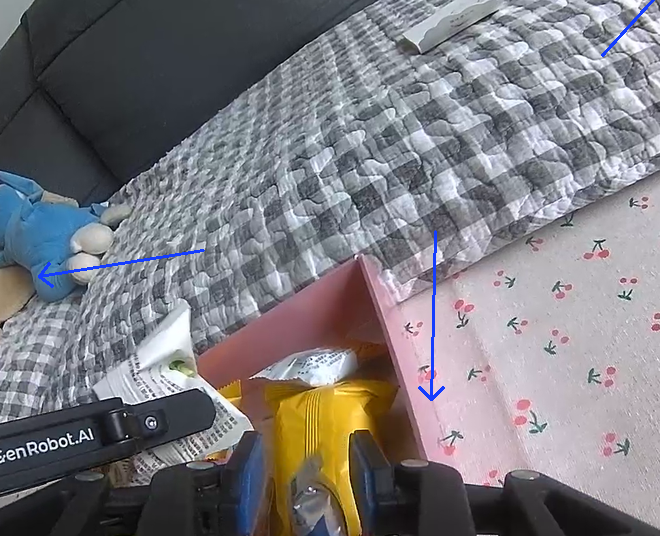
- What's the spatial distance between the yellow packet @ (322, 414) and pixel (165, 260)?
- The distance separating the yellow packet @ (322, 414) and pixel (165, 260) is roughly 255 mm.
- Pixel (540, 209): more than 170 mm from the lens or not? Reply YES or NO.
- YES
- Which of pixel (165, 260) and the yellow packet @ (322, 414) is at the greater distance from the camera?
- Of pixel (165, 260) and the yellow packet @ (322, 414), the more distant from the viewpoint is pixel (165, 260).
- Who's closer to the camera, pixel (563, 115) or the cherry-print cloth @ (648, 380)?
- Between the cherry-print cloth @ (648, 380) and pixel (563, 115), the nearer to the camera turns out to be the cherry-print cloth @ (648, 380).
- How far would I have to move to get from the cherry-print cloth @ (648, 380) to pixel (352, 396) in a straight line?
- The cherry-print cloth @ (648, 380) and pixel (352, 396) are 134 mm apart.
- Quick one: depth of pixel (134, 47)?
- Pixel (134, 47) appears at a camera distance of 729 mm.
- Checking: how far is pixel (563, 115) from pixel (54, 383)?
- Taking depth into account, pixel (563, 115) and pixel (54, 383) are 506 mm apart.
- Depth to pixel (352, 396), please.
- The picture puts pixel (352, 396) at a depth of 223 mm.
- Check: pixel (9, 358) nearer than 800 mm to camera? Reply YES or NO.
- YES
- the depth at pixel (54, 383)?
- Measured from the camera, pixel (54, 383) is 459 mm away.
